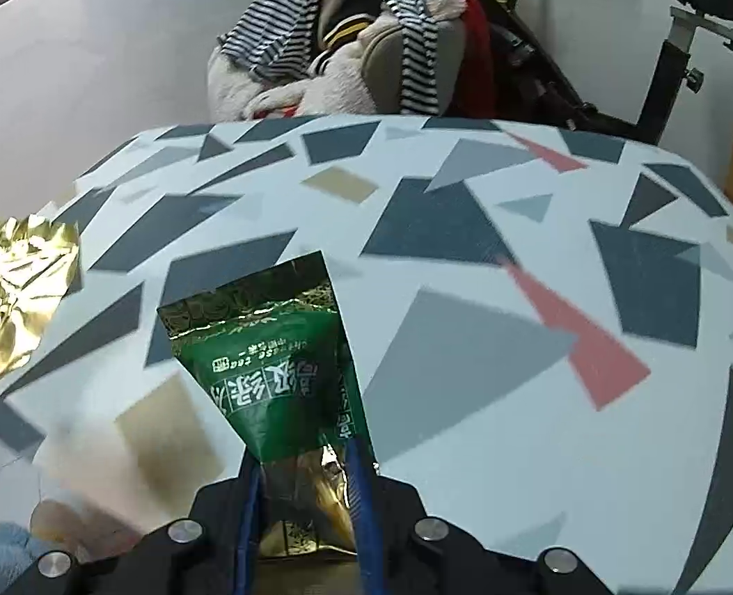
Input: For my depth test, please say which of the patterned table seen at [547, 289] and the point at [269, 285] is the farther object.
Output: patterned table seen at [547, 289]
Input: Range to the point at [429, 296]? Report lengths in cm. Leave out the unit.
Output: 28.1
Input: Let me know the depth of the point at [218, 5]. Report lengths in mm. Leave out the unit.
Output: 970
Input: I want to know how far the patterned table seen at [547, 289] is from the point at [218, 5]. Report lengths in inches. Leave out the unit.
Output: 47.6
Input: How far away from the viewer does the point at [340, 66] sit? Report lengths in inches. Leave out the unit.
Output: 27.4
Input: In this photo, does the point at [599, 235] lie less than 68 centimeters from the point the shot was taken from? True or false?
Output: true
